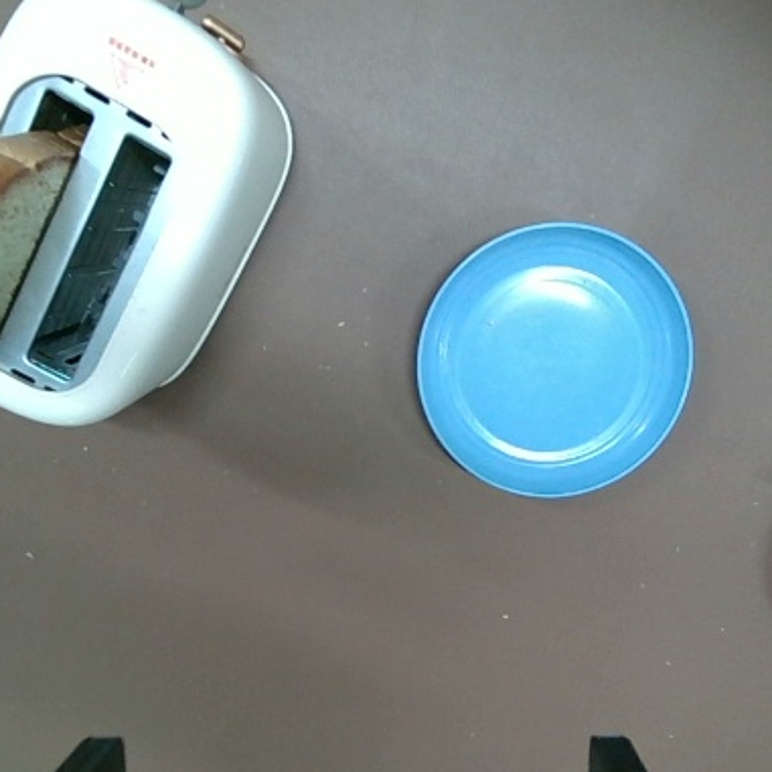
Which border of the image, right or left, is farther from the toaster?
Answer:
right
Which gripper side, left or right, should face away from the toaster for a sideways push, as the camera sees it?
Answer:
right
